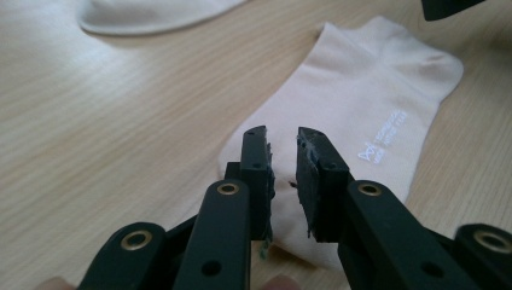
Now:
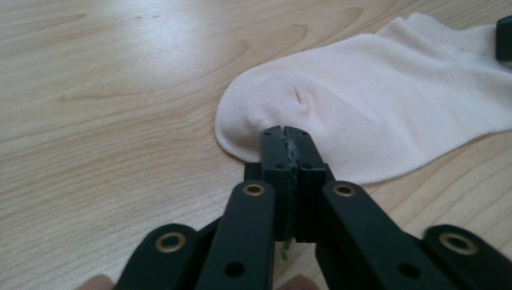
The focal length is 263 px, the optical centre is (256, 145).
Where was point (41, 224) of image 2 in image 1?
out of view
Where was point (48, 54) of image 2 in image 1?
out of view
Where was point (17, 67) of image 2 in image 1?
out of view
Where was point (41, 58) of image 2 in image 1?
out of view
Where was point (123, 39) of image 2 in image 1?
out of view
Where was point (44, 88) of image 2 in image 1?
out of view
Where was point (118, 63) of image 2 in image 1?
out of view
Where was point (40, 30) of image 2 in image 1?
out of view
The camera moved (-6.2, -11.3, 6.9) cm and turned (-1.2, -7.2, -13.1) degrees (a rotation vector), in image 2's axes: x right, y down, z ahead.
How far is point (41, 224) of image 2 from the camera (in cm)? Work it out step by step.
Same point in image 1: out of view, so can't triangulate
Depth by eye ≈ 9.3 cm
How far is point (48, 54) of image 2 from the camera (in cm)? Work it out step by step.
Same point in image 1: out of view, so can't triangulate
Depth by eye ≈ 13.2 cm
